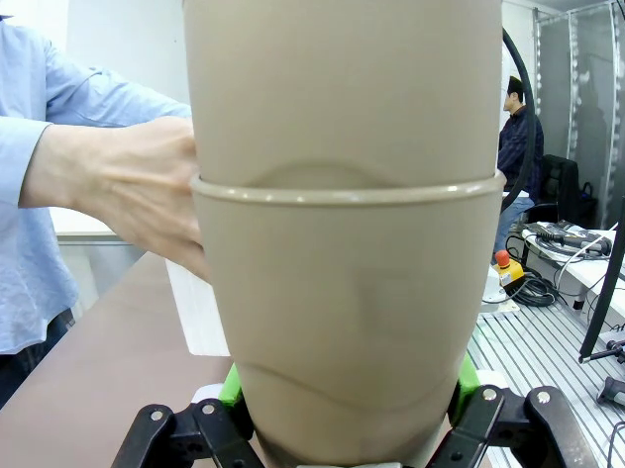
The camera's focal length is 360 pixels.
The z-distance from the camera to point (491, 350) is 0.664 m.
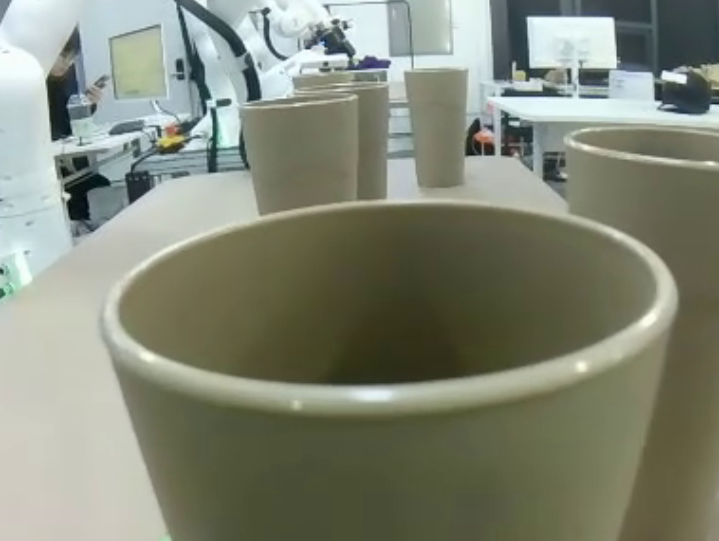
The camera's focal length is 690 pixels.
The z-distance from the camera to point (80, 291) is 0.610 m.
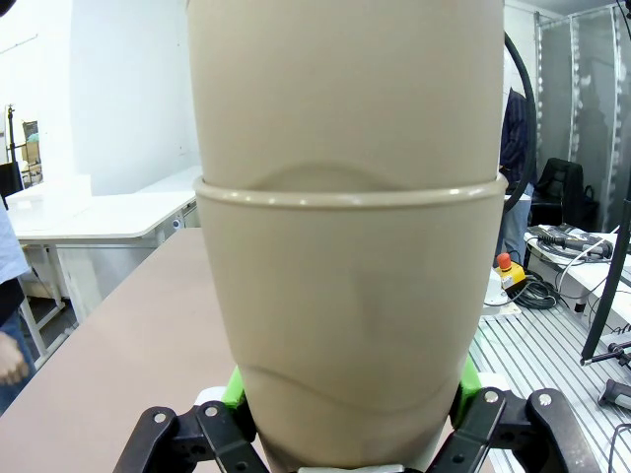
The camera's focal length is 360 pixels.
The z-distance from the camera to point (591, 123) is 2.563 m.
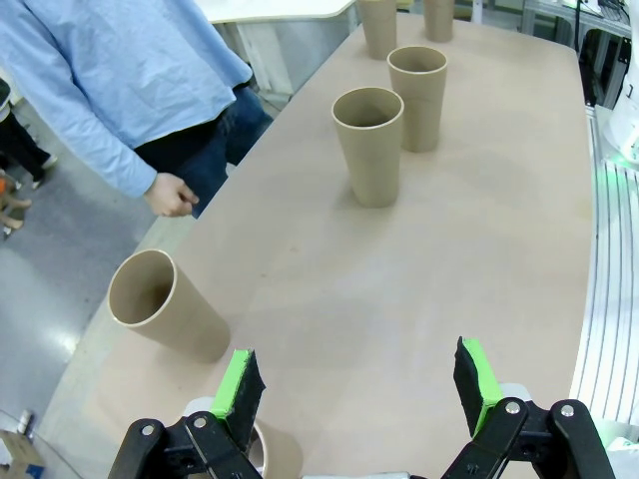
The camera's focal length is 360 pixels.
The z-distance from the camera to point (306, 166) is 0.600 m.
